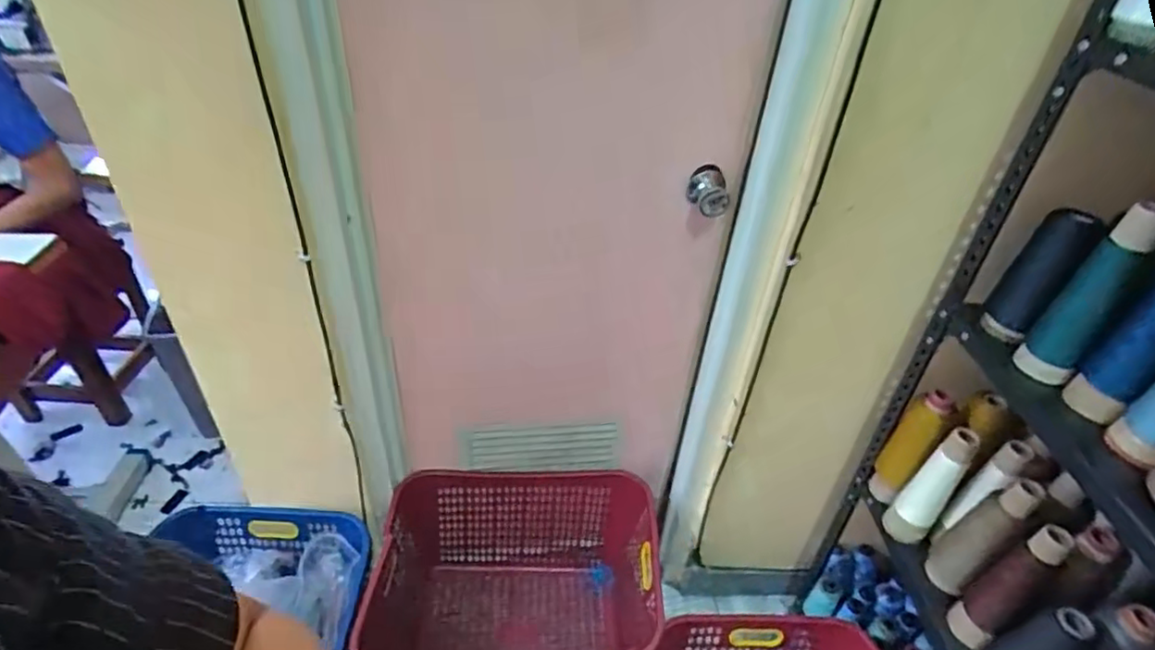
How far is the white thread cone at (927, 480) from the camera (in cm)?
92.4
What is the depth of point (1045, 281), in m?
0.756
